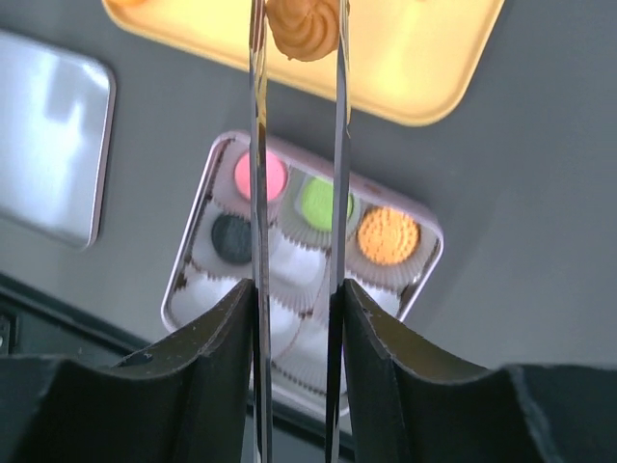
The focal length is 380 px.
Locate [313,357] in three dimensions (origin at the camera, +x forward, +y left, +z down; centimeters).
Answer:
(35.3, -0.5, 11.4)

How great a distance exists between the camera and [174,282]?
0.33 metres

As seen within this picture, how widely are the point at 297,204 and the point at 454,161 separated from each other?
128 mm

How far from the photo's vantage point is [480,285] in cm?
31.3

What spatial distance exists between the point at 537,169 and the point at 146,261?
0.36 m

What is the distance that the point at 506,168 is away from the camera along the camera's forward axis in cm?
28.6

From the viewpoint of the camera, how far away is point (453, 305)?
12.70 inches

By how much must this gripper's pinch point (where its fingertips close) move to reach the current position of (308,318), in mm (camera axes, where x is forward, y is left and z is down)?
(168, -3, 50)

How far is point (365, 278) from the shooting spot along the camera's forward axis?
0.994ft

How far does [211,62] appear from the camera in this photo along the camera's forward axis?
31.7 cm

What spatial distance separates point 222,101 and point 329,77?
9.5cm

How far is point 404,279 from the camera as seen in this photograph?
298mm

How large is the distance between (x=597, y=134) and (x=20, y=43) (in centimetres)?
49.4

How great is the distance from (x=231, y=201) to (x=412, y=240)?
15.1 centimetres

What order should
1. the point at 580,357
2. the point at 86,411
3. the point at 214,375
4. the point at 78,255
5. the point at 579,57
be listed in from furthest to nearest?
the point at 78,255
the point at 580,357
the point at 579,57
the point at 214,375
the point at 86,411

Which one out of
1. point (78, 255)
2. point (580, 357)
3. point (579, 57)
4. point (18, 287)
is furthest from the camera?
point (18, 287)

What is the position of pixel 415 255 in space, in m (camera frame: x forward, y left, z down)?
(0.300, -0.086, 0.016)

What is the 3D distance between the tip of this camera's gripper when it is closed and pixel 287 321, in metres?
0.18

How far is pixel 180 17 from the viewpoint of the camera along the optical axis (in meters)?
0.31

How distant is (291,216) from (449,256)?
0.14 metres

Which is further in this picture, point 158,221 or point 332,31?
point 158,221

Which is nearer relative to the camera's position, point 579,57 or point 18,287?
point 579,57

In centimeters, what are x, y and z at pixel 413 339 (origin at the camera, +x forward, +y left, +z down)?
(8.9, -2.5, 2.5)

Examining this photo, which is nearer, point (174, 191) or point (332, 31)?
point (332, 31)

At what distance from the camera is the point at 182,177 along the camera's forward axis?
35.0cm

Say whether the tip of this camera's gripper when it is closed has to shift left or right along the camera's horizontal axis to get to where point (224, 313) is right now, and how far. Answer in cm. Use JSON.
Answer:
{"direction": "left", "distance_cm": 1.9}

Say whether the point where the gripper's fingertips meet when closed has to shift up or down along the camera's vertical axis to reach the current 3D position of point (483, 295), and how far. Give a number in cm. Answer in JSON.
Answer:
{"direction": "down", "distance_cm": 3.1}
